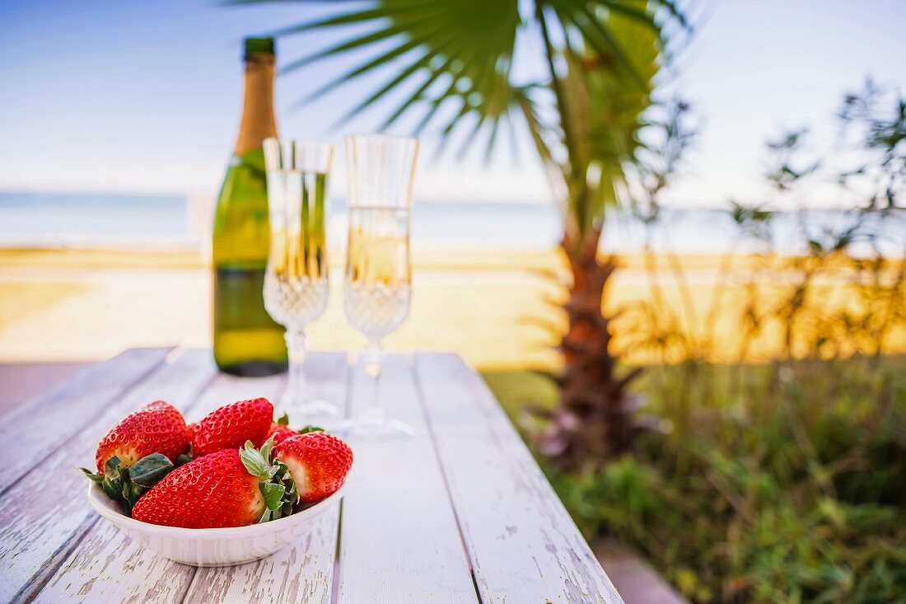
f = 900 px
In this picture, how far from the camera is the champagne bottle located at (x=247, y=234)?
A) 784 mm
B) 1477 mm

A)

Seen from the camera, which is farther off, the champagne flute located at (x=379, y=251) or the white bowl?
A) the champagne flute
B) the white bowl

A)

From this vantage point, how far off is the spot at (x=231, y=280)?
A) 1077 mm
B) 1518 mm
C) 764 mm
D) 2141 mm

C)

